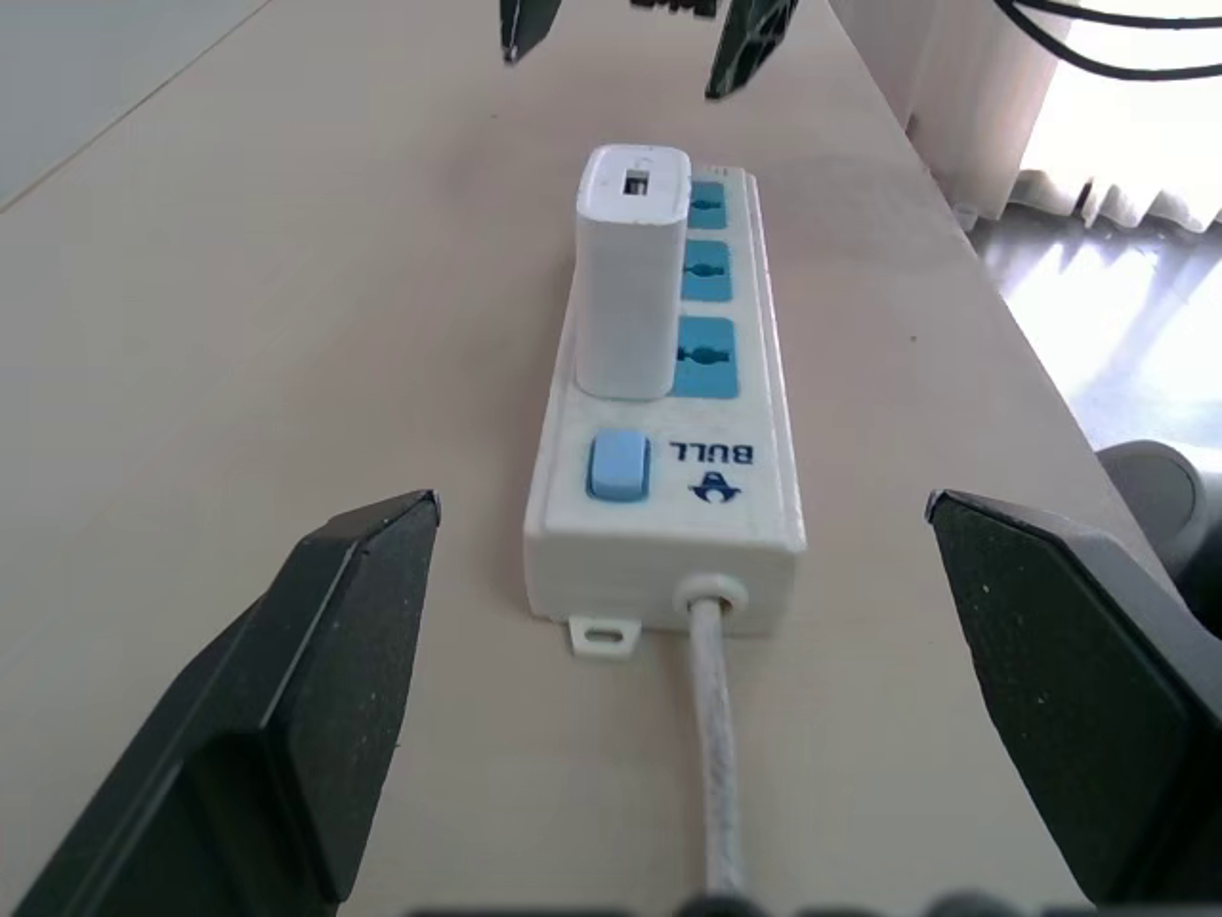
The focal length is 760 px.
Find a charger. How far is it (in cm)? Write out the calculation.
Location: (631, 270)
Edge pixels: (622, 397), (636, 145)
Size in pixels = √((636 − 622)² + (397 − 145)²) = 252 px
Physical size ≈ 5.6 cm
Depth = focal length × physical size ÷ size in pixels = 760 × 5.6 ÷ 252 = 16.9 cm
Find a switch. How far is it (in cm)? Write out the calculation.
Location: (615, 467)
Edge pixels: (589, 464), (648, 467)
Size in pixels = √((648 − 589)² + (467 − 464)²) = 59 px
Physical size ≈ 1.2 cm
Depth = focal length × physical size ÷ size in pixels = 760 × 1.2 ÷ 59 = 15.5 cm
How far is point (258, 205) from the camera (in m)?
0.307
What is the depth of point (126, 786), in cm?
5.6
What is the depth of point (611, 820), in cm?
14.9
